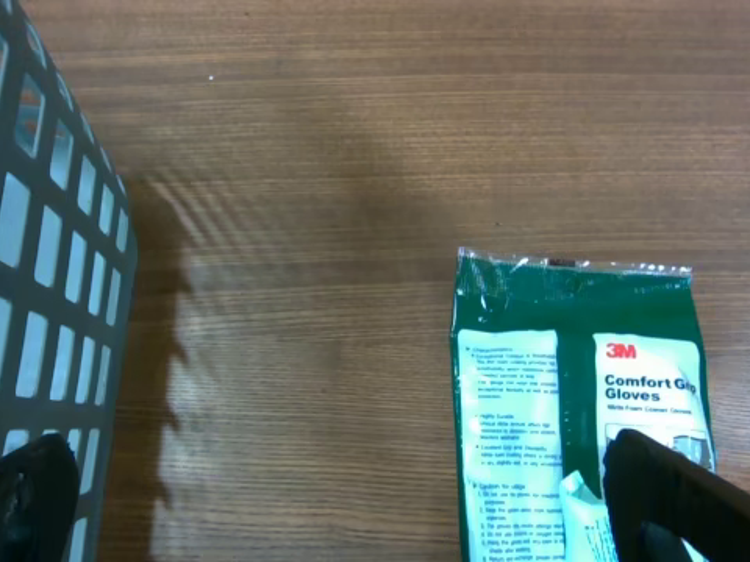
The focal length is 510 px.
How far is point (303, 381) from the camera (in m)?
0.278
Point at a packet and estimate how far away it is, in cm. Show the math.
Position in the image: (578, 358)
Opposite edges: (455, 407), (706, 396)
Size in pixels = sqrt((706 - 455)^2 + (407 - 396)^2) = 251 px
Real size: about 13.2 cm
Depth = focal length * real size / size in pixels = 510 * 13.2 / 251 = 26.8 cm
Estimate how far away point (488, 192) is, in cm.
30.9
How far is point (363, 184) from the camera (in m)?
0.311
